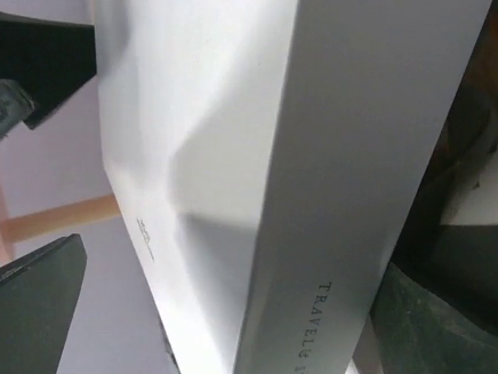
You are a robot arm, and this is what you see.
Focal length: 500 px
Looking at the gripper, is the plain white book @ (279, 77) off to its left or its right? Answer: Hmm, right.
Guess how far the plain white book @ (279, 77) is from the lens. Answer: About 80 mm from the camera.
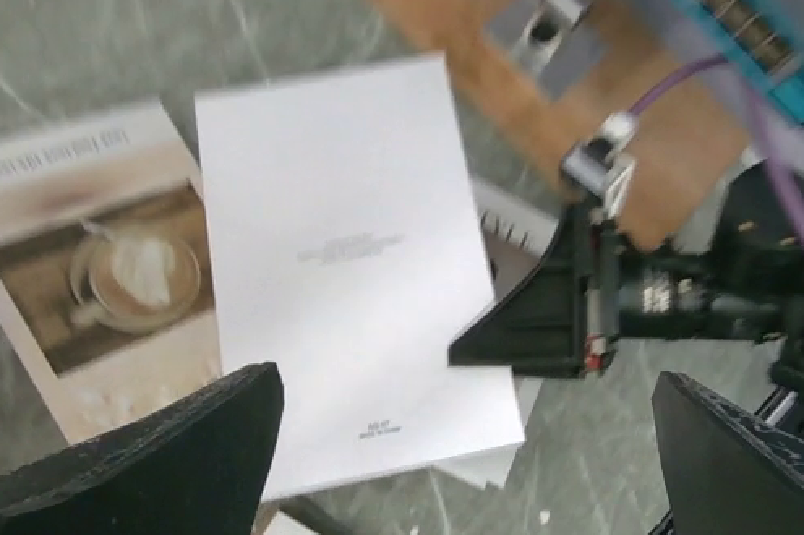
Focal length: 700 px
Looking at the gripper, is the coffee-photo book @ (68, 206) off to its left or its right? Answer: Hmm, left.
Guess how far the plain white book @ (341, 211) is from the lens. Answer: About 459 mm from the camera.
